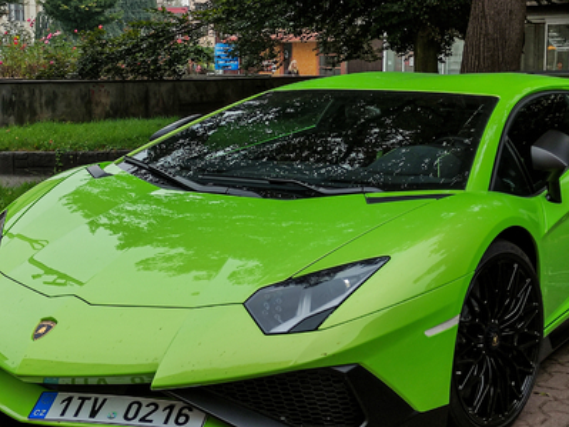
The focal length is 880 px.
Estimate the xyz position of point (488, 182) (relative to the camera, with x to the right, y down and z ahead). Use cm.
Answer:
(81, -12, 346)

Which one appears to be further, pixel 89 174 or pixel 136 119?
pixel 136 119

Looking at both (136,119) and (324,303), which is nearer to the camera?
(324,303)

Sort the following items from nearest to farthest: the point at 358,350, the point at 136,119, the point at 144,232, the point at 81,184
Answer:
1. the point at 358,350
2. the point at 144,232
3. the point at 81,184
4. the point at 136,119

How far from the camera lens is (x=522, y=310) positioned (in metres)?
3.37

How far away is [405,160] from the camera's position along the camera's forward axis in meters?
3.62

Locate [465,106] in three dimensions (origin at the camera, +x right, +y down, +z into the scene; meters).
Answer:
(0.81, -0.48, 3.89)

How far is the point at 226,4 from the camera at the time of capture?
14.8 metres

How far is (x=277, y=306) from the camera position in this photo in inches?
107

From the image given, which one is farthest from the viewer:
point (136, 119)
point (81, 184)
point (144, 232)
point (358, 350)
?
point (136, 119)

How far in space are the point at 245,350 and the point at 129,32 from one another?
14.4 metres

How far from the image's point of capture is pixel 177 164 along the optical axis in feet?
13.1

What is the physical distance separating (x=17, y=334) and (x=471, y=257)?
1538mm

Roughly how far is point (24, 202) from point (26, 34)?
19.3 metres

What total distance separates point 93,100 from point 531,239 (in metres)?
11.8

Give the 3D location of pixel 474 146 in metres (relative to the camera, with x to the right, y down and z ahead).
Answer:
(0.78, -0.28, 3.60)

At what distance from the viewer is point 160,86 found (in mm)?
15329

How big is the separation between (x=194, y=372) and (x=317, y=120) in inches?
69.9

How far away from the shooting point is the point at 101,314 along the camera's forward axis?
2835 mm

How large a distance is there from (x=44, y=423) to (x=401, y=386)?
43.6 inches

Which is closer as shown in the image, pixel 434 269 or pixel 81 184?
pixel 434 269

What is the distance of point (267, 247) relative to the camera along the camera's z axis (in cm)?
300

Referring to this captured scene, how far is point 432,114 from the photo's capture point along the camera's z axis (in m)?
3.89
